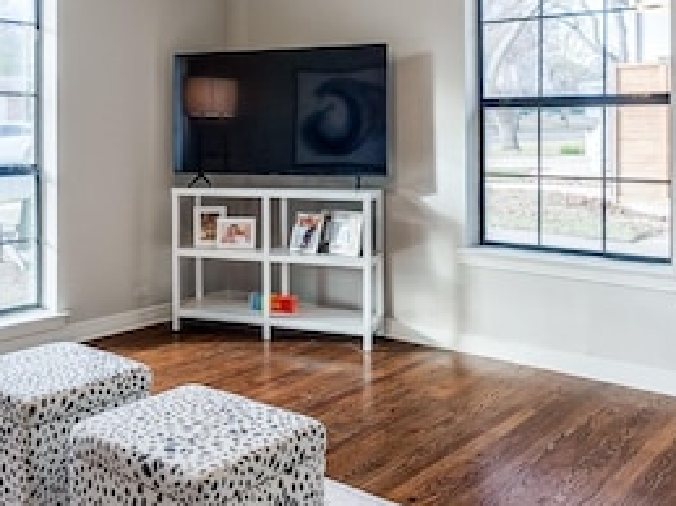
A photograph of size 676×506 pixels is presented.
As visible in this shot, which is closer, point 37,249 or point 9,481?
point 9,481

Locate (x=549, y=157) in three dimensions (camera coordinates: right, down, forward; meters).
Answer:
(1.03, -0.50, 4.26)

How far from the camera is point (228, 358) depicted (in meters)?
4.18

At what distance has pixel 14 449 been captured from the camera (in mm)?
2138

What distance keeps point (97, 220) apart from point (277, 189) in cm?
112

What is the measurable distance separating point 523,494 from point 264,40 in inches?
123

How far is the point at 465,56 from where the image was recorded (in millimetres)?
4272

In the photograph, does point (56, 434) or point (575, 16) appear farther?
point (575, 16)

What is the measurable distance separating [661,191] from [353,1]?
1855 mm

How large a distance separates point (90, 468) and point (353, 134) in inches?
112

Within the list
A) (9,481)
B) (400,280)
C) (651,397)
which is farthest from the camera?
(400,280)

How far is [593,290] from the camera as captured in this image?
4111 millimetres

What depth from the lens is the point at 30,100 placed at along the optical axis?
4057 mm

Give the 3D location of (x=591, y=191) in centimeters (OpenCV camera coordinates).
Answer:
(119, -32, 417)

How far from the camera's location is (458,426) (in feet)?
11.2

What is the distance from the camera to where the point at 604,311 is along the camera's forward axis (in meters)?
4.10

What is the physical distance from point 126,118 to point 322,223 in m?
1.27

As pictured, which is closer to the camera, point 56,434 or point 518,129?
point 56,434

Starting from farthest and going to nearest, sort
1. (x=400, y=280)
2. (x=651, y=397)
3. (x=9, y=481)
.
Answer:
(x=400, y=280) > (x=651, y=397) > (x=9, y=481)

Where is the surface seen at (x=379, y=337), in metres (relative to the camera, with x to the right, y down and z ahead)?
(0.20, 0.45, 4.71)

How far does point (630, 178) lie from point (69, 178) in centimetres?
279

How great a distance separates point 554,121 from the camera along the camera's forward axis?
4208mm

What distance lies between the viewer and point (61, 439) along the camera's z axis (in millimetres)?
2209
